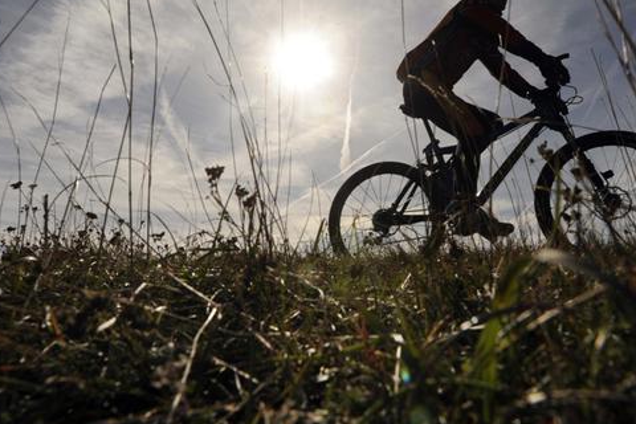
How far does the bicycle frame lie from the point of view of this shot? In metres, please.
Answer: 2.77 meters
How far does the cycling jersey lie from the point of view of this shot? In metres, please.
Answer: 2.84 meters
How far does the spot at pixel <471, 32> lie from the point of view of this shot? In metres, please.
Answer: 2.82 meters
